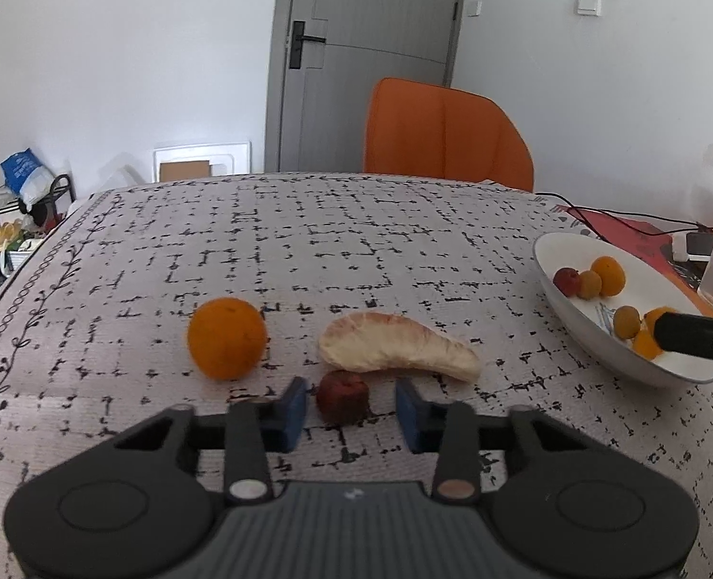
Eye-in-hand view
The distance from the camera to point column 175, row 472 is 2.3 inches.
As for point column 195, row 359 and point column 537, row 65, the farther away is point column 537, row 65.
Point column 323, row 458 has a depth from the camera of 5.5 inches.
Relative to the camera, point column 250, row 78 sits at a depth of 51.9 inches.
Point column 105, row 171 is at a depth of 51.9 inches.
